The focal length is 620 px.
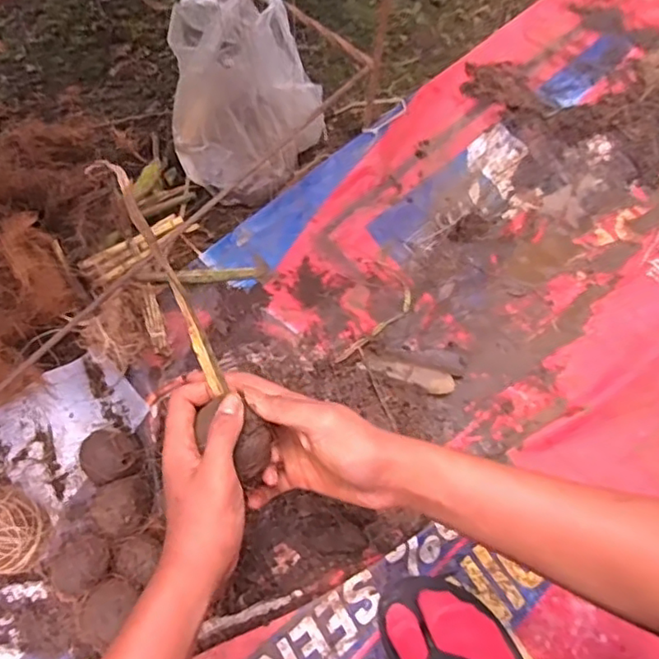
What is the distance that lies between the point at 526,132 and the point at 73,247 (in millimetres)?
649

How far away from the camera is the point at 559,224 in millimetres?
897

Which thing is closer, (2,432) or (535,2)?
(2,432)

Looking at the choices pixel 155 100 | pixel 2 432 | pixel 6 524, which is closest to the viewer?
pixel 6 524

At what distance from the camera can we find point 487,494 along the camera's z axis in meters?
0.433

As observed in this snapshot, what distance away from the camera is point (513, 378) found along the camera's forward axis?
0.796m

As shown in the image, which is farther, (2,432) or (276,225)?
(276,225)

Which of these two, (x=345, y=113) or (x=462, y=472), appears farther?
(x=345, y=113)

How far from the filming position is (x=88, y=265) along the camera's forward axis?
2.451 ft

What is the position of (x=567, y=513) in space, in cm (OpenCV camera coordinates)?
(14.9, 12.3, 41.8)

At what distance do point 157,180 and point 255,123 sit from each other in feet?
0.555

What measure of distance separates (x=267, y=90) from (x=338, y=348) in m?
0.310

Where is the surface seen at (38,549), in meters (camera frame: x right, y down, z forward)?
(-0.323, 0.244, 0.618)

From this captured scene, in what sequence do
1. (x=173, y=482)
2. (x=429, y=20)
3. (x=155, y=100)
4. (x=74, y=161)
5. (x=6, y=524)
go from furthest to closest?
(x=429, y=20) > (x=155, y=100) > (x=74, y=161) > (x=6, y=524) > (x=173, y=482)

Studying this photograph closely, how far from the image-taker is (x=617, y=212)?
91.3 cm

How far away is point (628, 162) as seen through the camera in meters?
0.943

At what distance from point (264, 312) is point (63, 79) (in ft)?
1.601

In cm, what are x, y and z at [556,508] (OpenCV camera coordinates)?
(14.4, 12.1, 42.2)

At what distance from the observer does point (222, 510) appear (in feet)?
1.300

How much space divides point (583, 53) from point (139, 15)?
67.8 centimetres

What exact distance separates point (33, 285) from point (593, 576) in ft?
2.104

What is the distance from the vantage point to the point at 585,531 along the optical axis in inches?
16.21

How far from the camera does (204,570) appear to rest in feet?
1.271
